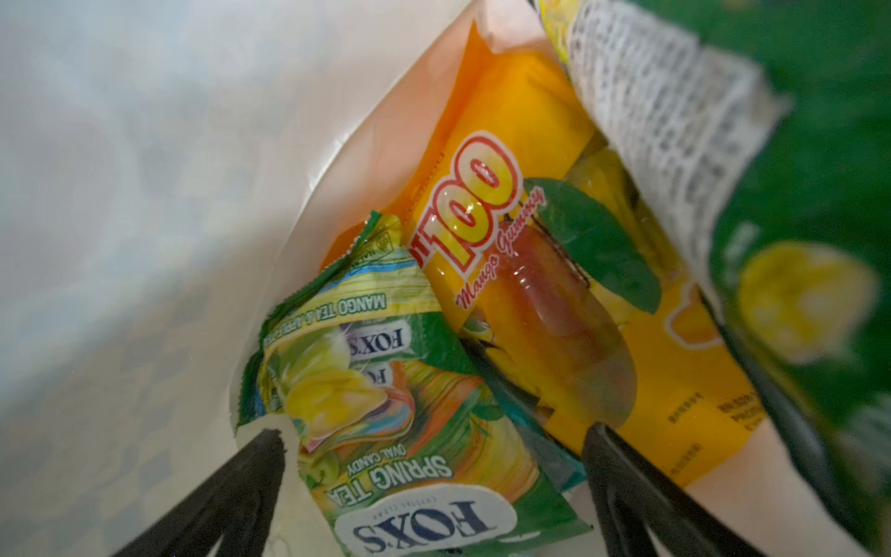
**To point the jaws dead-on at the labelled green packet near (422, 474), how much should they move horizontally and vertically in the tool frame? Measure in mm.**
left 6 millimetres and down 48 millimetres

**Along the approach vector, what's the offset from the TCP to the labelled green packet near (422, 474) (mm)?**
roughly 22 millimetres

